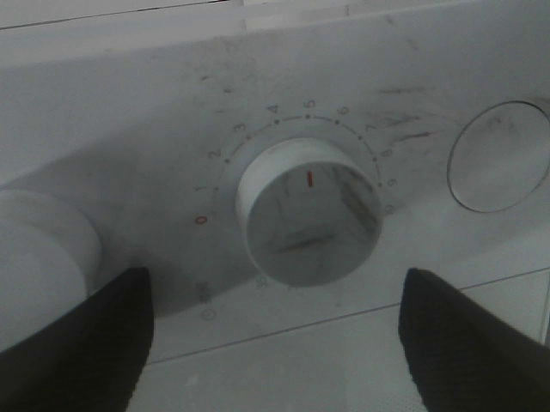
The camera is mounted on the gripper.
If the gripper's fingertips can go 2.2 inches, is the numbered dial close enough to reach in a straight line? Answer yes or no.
yes
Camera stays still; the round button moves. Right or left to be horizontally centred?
left
